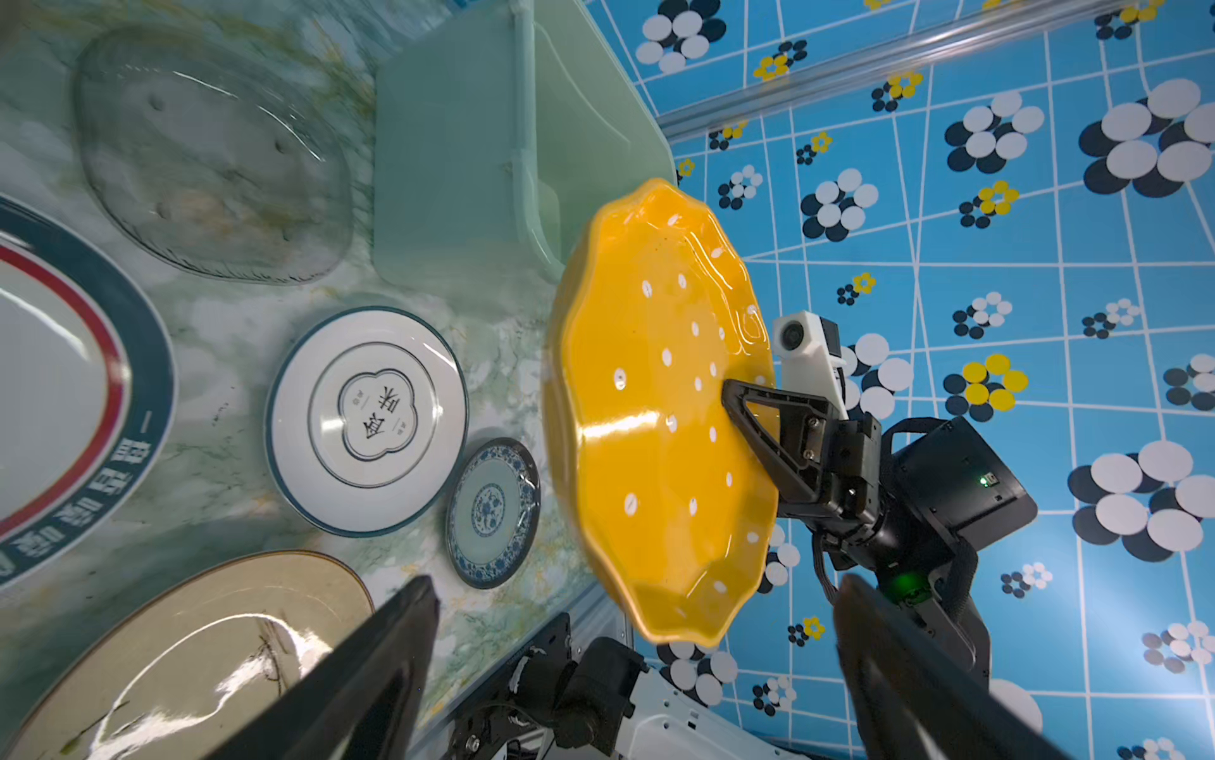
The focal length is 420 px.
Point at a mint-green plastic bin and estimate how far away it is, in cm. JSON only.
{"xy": [516, 130], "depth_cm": 29.4}
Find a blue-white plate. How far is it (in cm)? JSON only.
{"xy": [495, 500], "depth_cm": 51.4}
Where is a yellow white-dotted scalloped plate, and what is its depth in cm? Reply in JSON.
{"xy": [655, 328], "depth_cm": 21.3}
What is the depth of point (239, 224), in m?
0.30
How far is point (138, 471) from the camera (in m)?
0.24
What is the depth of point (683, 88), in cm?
76.5
